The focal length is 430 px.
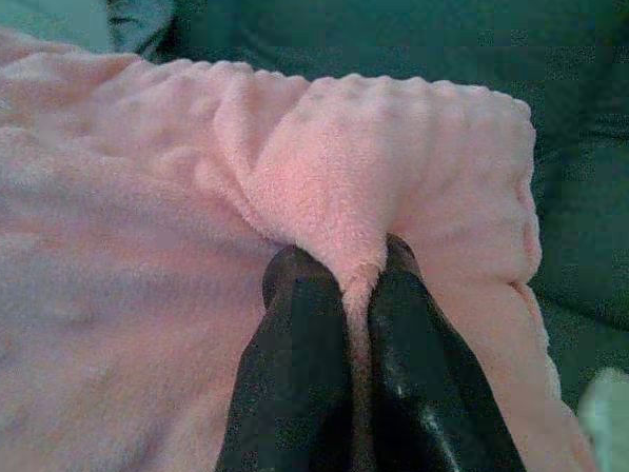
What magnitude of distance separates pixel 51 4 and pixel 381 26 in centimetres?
39.7

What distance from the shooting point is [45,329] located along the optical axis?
8.7cm

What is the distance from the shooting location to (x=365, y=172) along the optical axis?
9.1cm

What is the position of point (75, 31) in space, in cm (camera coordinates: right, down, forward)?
(-30.6, -26.2, 53.4)

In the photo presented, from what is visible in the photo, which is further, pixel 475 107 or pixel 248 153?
pixel 475 107

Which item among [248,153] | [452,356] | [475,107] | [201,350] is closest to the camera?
[452,356]

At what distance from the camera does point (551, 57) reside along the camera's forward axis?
0.482 metres

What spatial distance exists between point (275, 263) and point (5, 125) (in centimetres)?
8.3

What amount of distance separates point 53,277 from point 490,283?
0.112m

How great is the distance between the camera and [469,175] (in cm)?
13.8

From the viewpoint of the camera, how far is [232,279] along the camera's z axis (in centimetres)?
10.2

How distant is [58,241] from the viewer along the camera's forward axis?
93 millimetres

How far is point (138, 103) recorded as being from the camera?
13.8cm

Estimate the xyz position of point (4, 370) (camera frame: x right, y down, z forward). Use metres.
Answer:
(-0.060, 0.026, 0.083)

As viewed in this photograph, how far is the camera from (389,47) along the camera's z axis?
521 mm

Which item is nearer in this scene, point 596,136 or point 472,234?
point 472,234

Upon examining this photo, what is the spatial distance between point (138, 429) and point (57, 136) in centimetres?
7.8

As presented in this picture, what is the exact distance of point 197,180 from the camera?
10.9 cm

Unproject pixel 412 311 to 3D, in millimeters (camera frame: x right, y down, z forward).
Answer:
(15, 12, 66)

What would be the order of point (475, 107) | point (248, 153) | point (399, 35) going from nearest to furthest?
point (248, 153) < point (475, 107) < point (399, 35)

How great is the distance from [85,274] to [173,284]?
18 mm

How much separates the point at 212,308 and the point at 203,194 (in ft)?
0.094

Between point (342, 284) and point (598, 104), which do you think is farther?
point (598, 104)
